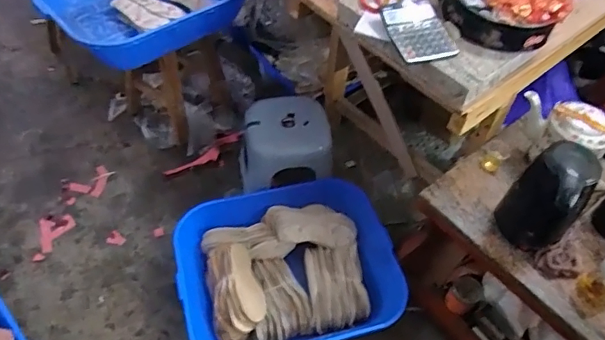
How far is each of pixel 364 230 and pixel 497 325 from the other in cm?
47.5

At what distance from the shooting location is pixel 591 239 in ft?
3.688

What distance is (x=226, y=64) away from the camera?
192.7 cm

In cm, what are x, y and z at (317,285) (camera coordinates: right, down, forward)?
(4.4, 33.9, 143.0)

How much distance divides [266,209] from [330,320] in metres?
0.399

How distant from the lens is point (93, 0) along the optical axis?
1.603 m

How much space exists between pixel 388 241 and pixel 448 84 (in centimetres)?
63.1

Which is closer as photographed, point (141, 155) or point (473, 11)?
point (473, 11)

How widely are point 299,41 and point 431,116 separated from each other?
2.137 feet

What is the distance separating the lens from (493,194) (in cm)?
122.0

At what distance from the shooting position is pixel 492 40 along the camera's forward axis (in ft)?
3.606

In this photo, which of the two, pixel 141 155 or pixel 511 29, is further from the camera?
pixel 141 155

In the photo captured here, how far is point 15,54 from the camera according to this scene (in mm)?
2090

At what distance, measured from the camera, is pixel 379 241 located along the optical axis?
1519 millimetres

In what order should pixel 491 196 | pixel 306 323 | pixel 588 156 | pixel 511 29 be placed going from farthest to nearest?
pixel 306 323
pixel 491 196
pixel 511 29
pixel 588 156

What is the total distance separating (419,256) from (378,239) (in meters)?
0.157

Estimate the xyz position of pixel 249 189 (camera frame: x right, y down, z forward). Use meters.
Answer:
(-0.167, 0.063, 1.545)

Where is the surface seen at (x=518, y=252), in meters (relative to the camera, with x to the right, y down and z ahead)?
(0.498, 0.190, 1.101)

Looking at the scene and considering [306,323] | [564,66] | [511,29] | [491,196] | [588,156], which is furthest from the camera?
[564,66]

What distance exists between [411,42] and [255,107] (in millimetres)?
664

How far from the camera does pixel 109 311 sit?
1423 mm

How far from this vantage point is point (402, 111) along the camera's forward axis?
6.942 ft

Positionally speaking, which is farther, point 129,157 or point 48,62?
point 48,62
